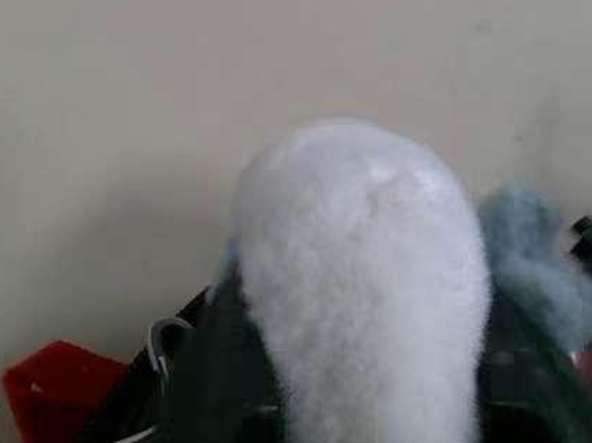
closer one? the surface at 16,381 / the surface at 410,357 the surface at 410,357
What distance separates the surface at 323,231 from the camera? 6.3cm
Depth estimate for the grey-white ball at 366,293, please. 5.9cm
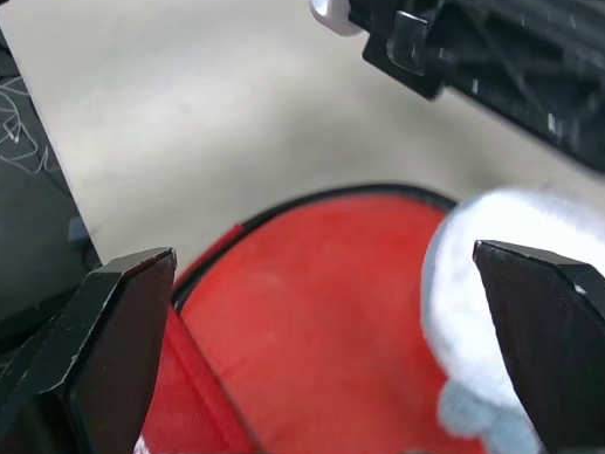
closer one? the surface at 582,275 / the case at 313,313 the surface at 582,275
What distance separates the surface at 49,118 from the camera? 30.2cm
Depth estimate for the surface at 434,200, please. 24.9cm
